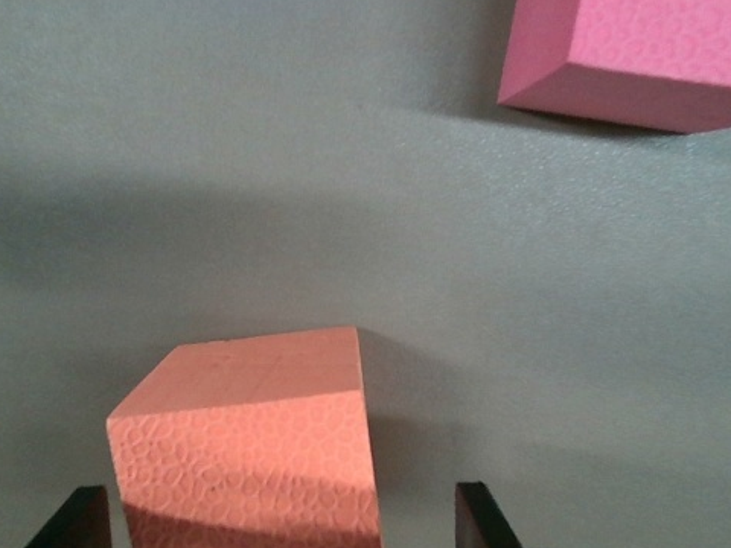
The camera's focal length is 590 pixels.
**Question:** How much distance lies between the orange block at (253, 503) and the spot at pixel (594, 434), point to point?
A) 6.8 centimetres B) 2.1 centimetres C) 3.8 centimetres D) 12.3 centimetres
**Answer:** D

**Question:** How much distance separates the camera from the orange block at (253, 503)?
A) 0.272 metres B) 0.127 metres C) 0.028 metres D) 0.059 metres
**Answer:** B

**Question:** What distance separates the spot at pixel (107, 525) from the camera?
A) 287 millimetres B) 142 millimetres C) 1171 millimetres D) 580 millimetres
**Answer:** B

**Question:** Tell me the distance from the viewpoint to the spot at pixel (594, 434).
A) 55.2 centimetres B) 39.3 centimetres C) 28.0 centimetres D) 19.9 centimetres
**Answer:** D

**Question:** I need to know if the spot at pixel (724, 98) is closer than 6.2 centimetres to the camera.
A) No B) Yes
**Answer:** A

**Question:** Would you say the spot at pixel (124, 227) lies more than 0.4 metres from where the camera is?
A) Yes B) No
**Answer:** B

